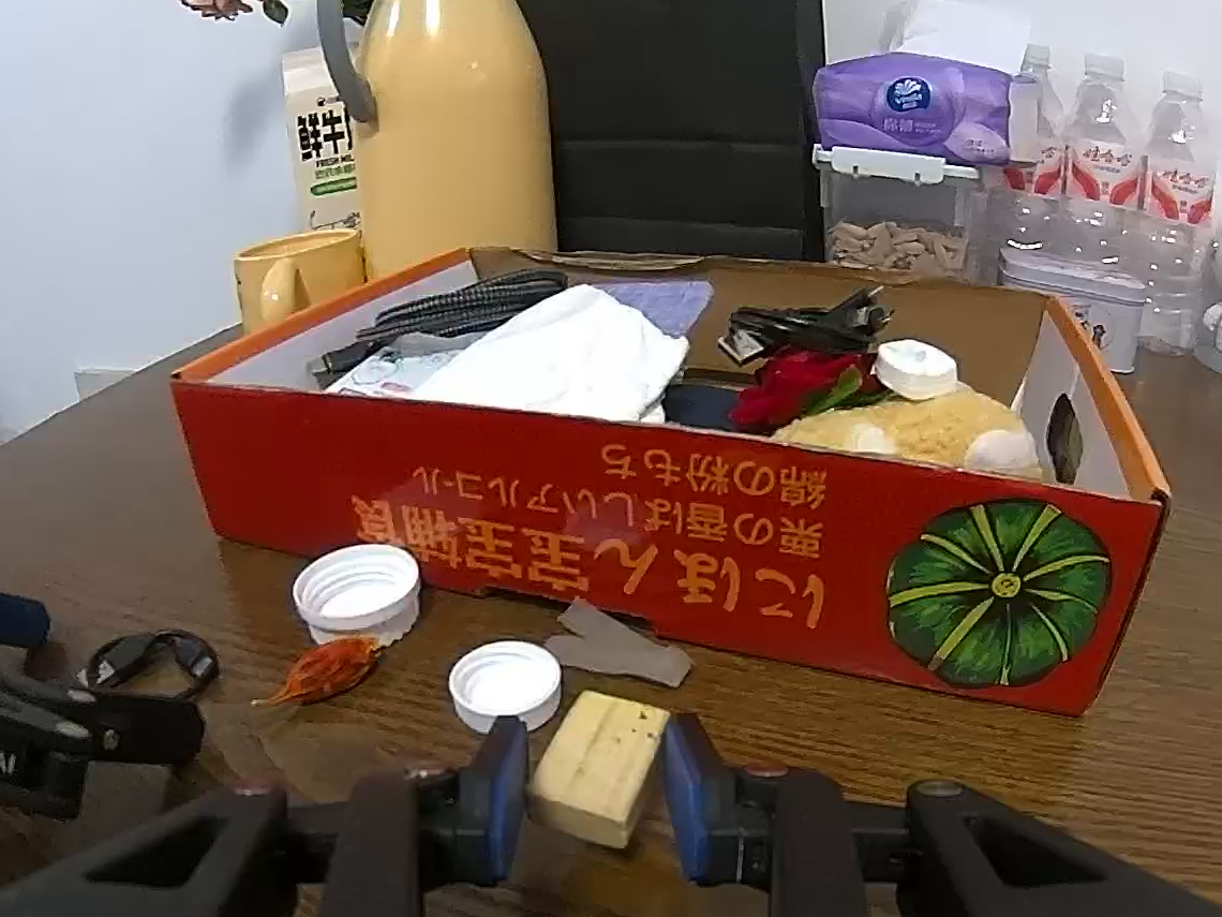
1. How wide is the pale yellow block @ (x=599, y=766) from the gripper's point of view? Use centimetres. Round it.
2 centimetres.
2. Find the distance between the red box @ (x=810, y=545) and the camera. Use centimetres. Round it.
20 centimetres.
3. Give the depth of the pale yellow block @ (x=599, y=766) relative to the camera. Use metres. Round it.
0.14 metres.
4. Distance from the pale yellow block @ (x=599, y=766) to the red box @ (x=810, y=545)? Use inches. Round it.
3 inches.
